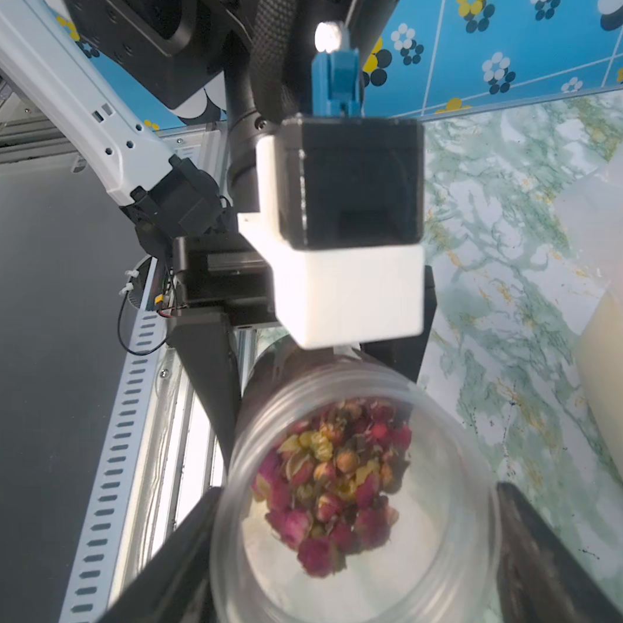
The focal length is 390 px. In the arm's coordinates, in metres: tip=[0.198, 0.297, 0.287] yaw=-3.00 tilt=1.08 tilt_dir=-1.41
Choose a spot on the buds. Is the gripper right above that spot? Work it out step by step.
Buds: pixel (332, 488)
Spot straight below the gripper: (362, 562)
Gap right in the image: about -0.006 m
Gap up in the image: about 0.009 m
Image right, in the arm's axes = (cos(yaw), sin(yaw)) = (cos(-3.00), sin(-3.00)) = (-0.990, -0.141)
Image up, in the arm's axes = (-sin(yaw), cos(yaw)) = (0.141, -0.990)
Move = gap right * image right + gap up * image up = -0.006 * (-0.990, -0.141) + 0.009 * (0.141, -0.990) = (0.007, -0.008) m
New position = tip + move = (0.198, 0.297) + (0.007, -0.008) = (0.205, 0.289) m
Distance to move = sqrt(0.007^2 + (-0.008)^2) = 0.011 m
Lined up (within 0.02 m)? 0.011 < 0.02, so yes
